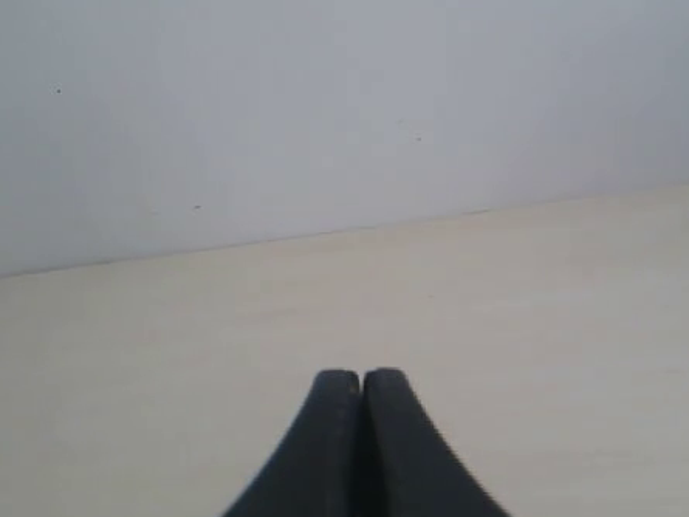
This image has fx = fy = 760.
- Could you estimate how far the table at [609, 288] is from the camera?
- Relative to the camera, the table at [609, 288] sits at a depth of 57.8cm.
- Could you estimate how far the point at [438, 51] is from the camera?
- Relative to the camera, the point at [438, 51] sits at a depth of 65.2cm.
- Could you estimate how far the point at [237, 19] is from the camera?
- Relative to the camera, the point at [237, 19] sits at a depth of 62.9cm.
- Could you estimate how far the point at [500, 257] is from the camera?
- Relative to the camera, the point at [500, 257] sits at a depth of 64.4cm.
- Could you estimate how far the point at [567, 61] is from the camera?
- Relative to the camera, the point at [567, 61] sits at a depth of 66.4cm.
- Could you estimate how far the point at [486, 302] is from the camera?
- Relative to the camera, the point at [486, 302] sits at a depth of 58.1cm.
